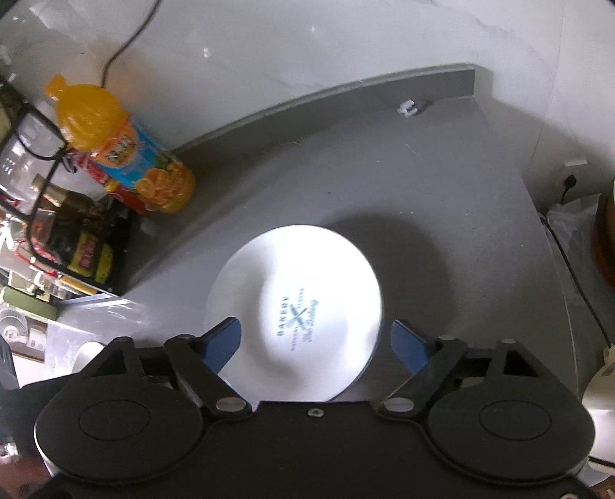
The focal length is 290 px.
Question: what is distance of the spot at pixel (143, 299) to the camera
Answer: About 372 mm from the camera.

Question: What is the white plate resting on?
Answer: The grey countertop

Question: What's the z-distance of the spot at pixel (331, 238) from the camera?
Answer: 262 mm.

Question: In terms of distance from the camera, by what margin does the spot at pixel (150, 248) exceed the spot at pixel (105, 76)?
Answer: About 157 mm.

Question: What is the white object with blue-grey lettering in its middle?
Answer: A plate

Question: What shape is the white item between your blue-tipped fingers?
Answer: It is round.

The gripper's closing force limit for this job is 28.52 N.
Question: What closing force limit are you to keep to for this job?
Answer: The closing force limit is 28.52 N.

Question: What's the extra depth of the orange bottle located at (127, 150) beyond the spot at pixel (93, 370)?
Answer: I'd say 231 mm.

